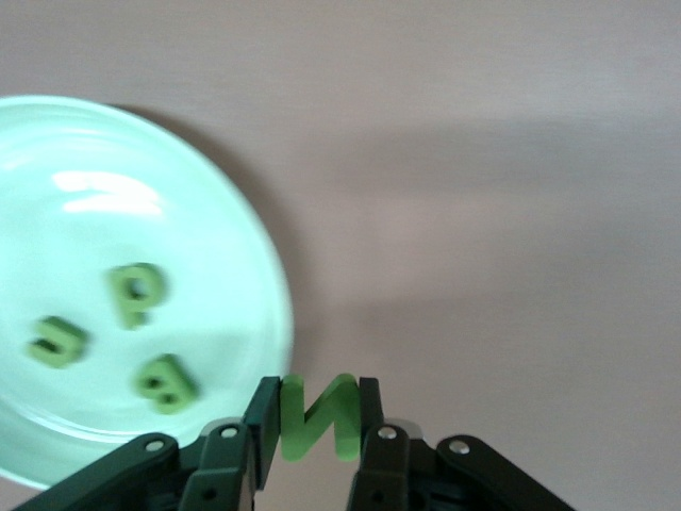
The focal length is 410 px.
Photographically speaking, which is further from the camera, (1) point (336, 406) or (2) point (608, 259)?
(2) point (608, 259)

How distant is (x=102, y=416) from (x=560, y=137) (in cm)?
28.6

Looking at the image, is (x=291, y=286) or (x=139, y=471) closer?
(x=139, y=471)

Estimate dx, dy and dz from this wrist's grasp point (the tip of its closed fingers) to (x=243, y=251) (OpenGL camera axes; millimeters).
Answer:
(-39, 66, -39)

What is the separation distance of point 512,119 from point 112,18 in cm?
19.1

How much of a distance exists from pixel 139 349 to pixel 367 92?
0.18 metres

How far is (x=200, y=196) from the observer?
0.20 m

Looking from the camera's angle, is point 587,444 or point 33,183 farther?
point 587,444

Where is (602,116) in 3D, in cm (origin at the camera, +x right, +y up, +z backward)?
(12.5, 6.9, -19.7)

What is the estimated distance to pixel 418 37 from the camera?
0.19 metres

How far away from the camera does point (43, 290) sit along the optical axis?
0.698ft

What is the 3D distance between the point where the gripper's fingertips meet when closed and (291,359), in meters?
0.07

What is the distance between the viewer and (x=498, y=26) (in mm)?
187

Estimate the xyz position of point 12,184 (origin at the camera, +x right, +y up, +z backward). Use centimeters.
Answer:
(-16.0, 3.6, -19.8)

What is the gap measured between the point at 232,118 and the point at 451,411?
19.8 cm

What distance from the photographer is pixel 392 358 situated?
22.8cm

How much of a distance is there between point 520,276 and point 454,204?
0.175 feet

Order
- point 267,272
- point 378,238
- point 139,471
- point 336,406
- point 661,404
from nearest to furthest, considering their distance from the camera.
point 139,471, point 336,406, point 267,272, point 378,238, point 661,404

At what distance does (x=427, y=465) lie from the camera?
0.11m

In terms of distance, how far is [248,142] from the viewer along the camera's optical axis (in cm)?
19.9

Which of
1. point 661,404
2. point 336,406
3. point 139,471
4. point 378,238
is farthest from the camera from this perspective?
point 661,404

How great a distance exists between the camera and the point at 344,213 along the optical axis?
0.21 metres

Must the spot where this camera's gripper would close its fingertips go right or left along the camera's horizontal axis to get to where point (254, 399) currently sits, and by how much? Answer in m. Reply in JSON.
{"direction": "left", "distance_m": 0.020}

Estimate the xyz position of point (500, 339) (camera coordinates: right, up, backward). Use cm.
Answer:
(8.6, -4.3, -22.6)

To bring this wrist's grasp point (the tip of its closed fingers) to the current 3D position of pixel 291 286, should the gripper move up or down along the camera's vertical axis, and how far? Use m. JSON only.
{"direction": "up", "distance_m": 0.048}

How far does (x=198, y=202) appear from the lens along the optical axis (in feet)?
0.65

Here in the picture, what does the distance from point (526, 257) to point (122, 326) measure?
0.707 feet
